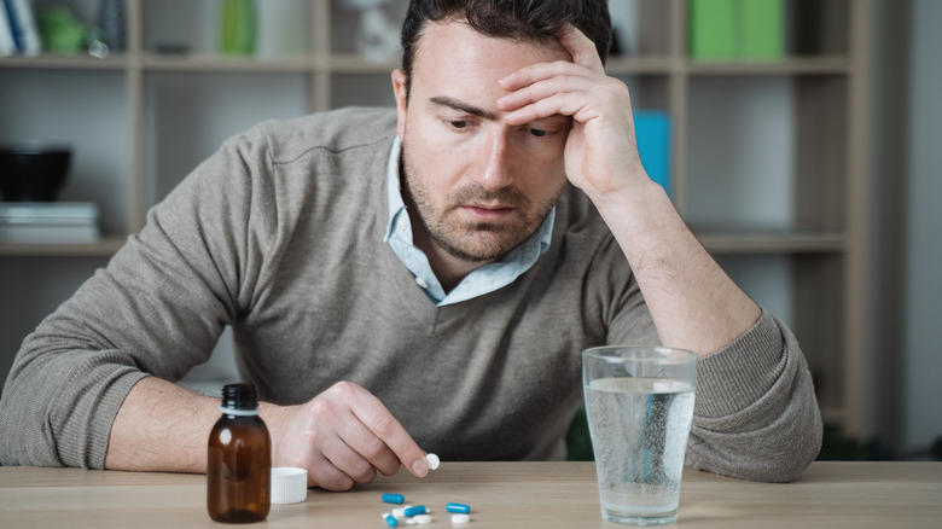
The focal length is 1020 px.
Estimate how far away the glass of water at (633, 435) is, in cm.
94.5
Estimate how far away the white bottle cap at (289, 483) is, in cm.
99.7
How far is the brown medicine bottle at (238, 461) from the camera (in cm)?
92.3
